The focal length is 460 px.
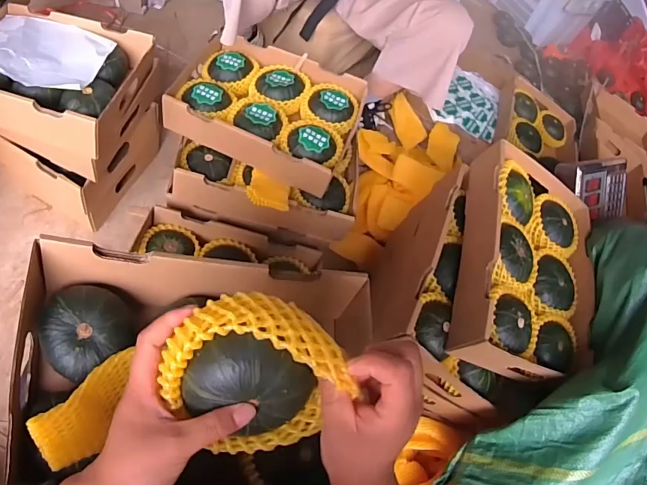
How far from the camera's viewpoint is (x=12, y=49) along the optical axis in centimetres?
61.7

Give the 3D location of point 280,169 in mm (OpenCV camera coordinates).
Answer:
(-77, -131, 821)

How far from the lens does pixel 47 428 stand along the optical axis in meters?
0.295

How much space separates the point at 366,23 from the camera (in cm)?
95.5

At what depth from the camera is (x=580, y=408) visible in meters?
0.521

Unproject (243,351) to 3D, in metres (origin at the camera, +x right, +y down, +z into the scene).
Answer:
(-0.048, 0.069, 0.281)

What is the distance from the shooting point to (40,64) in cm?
62.5

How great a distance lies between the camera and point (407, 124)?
3.789 feet

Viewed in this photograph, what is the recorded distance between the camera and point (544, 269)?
2.287ft

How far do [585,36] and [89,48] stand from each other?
201.6 centimetres

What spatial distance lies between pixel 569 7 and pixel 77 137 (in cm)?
176.6

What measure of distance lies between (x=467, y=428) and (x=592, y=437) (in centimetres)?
24.2

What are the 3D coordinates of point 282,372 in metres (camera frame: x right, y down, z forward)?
(-0.024, 0.083, 0.287)

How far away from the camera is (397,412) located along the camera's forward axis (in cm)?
27.9

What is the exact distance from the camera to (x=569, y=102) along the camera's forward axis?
144.7 centimetres
